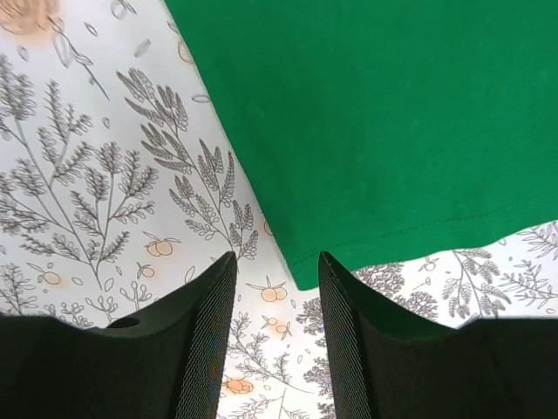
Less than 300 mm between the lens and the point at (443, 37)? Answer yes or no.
yes
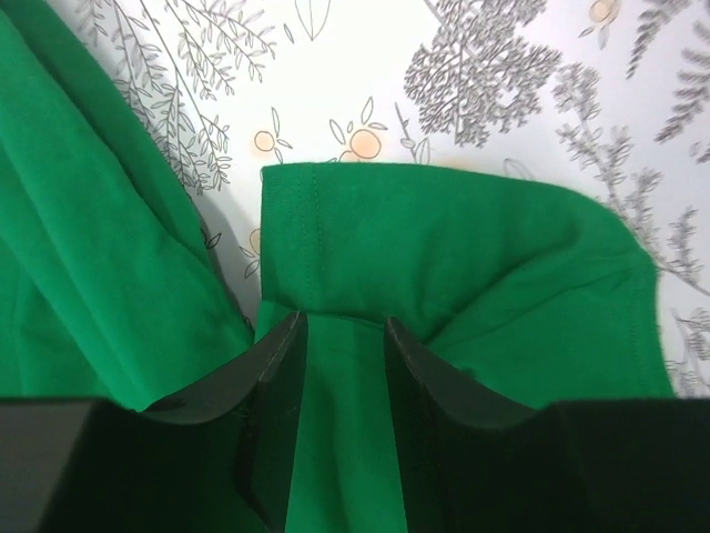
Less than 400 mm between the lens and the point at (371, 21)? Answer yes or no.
yes
